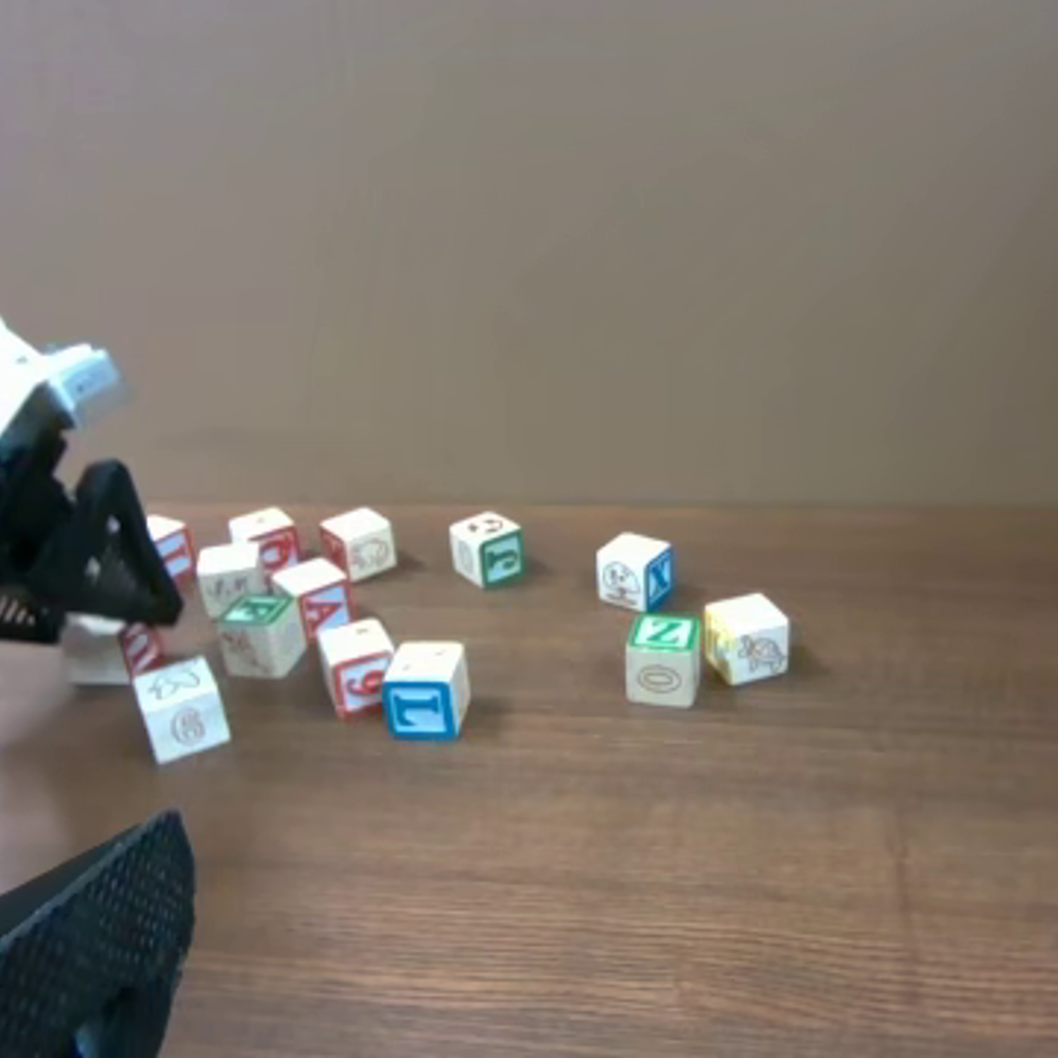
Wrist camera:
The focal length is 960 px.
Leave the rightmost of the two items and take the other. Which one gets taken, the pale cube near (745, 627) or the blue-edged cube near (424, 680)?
the blue-edged cube
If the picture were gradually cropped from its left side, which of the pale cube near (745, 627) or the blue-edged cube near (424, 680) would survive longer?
the pale cube
